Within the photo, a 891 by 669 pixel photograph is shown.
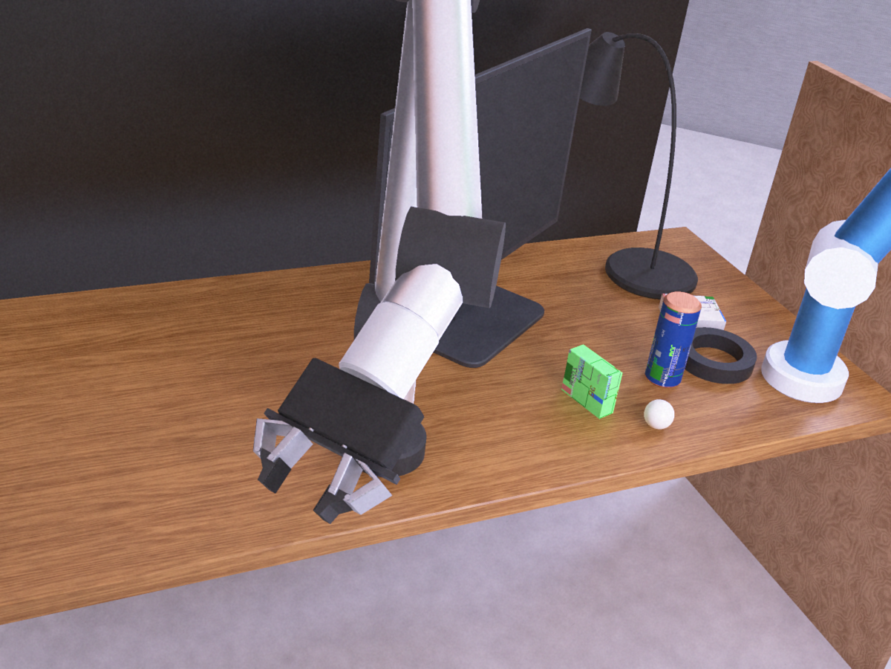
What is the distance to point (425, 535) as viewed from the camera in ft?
6.919

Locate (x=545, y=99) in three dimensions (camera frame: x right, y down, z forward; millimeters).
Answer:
(146, -343, 1481)

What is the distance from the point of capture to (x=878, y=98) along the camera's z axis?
169.2cm

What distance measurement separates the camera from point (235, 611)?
6.206 ft

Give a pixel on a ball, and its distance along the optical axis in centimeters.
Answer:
(658, 414), 134.5 centimeters

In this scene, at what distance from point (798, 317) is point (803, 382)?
0.303ft

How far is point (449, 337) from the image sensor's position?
4.886 feet

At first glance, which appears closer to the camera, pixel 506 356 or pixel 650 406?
pixel 650 406

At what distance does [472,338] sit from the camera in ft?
4.901

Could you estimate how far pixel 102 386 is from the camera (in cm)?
132.5

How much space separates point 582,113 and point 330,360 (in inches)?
29.93

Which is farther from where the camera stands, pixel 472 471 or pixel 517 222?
pixel 517 222

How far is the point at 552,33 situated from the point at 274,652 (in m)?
1.201

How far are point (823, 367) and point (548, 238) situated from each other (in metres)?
0.693

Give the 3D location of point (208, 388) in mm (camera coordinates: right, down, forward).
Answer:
(-315, 71, 1345)

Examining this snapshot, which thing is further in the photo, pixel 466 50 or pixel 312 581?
pixel 312 581

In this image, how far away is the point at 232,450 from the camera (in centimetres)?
124.6

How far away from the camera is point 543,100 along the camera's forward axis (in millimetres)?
1478
